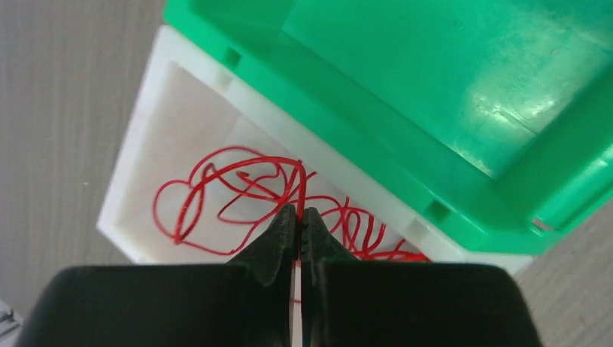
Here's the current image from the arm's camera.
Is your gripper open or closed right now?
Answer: Closed
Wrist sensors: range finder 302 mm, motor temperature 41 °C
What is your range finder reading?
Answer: 302 mm
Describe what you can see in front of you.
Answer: A white bin and a green bin sit side by side on a greyish surface. Tangled red cable lies in the white bin, with part of it rising to your dark gripper fingers at the bottom of the view. The part of the green bin in view looks empty.
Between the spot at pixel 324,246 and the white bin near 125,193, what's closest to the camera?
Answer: spot at pixel 324,246
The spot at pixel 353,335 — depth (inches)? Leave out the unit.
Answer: 1.2
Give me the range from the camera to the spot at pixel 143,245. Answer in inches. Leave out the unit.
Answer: 6.8
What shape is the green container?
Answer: Rectangular with rounded corners
